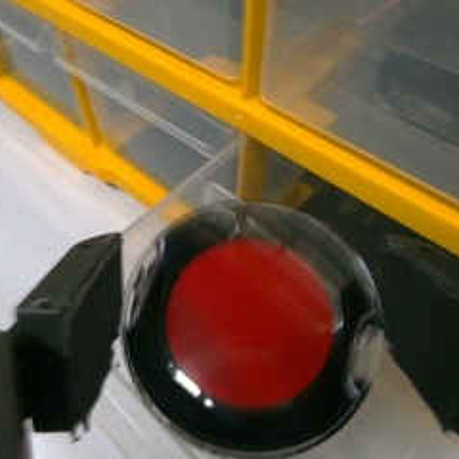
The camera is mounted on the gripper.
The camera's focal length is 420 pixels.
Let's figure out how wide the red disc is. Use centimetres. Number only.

3.4

